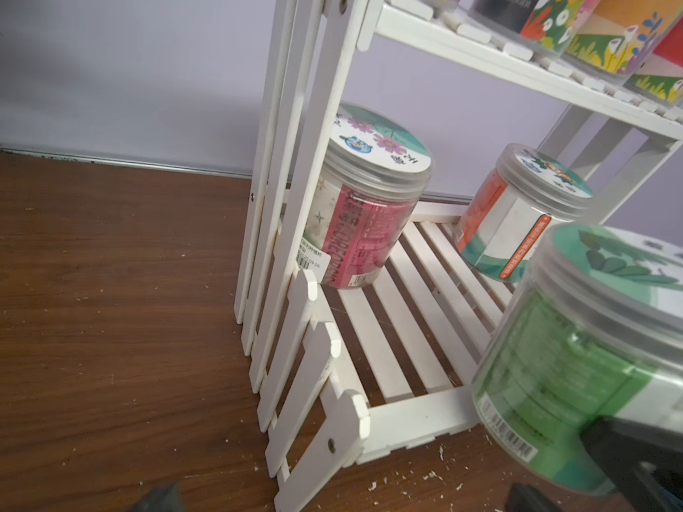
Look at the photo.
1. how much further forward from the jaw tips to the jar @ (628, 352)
3.2 centimetres
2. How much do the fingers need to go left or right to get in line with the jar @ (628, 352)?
right 10.1 centimetres
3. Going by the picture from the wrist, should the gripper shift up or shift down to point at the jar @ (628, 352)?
up
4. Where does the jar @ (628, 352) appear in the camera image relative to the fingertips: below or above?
above
